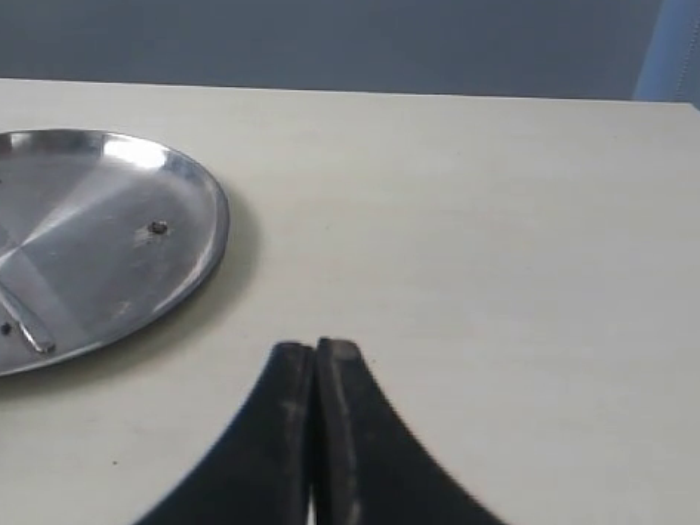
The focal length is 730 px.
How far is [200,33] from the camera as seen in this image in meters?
0.839

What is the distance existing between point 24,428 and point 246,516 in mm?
308

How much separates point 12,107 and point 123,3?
27.4 centimetres

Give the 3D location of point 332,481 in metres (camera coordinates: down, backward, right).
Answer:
(0.024, -0.082, -0.002)

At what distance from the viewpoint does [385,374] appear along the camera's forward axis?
0.382 metres

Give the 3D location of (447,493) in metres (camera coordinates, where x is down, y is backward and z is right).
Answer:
(0.023, -0.077, 0.010)

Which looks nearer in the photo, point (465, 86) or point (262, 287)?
point (262, 287)

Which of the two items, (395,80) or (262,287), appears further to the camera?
(395,80)

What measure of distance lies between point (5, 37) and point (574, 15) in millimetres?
664

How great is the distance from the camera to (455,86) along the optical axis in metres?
0.867

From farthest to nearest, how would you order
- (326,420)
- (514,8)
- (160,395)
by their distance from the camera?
(514,8)
(160,395)
(326,420)

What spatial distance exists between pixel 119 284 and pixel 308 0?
19.99 inches

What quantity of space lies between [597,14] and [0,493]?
0.747 m

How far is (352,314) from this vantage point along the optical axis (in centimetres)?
41.8

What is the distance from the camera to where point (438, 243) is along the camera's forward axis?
0.480 meters

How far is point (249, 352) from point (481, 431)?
12.3 cm

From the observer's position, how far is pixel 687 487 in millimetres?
339

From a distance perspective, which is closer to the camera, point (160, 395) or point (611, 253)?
point (160, 395)

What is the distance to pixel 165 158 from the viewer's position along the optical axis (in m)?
0.519

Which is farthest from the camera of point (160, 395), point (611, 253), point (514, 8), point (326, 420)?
point (514, 8)

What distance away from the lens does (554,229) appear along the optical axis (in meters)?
0.500

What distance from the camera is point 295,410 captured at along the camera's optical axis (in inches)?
3.69

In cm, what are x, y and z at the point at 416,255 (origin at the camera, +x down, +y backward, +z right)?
(-0.5, -46.8, 4.2)
